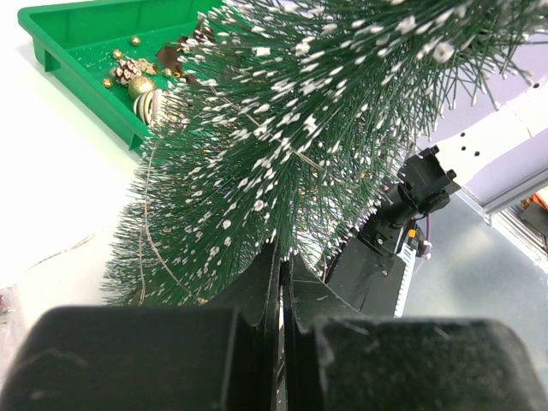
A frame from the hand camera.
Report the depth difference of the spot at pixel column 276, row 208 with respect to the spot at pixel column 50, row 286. -17.9 centimeters
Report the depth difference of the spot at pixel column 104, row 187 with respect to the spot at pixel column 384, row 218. -19.8 centimeters
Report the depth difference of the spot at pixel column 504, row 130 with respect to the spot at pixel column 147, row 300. 26.1 centimeters
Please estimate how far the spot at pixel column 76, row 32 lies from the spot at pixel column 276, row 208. 49.3 centimeters
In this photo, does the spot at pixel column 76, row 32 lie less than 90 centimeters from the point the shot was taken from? yes
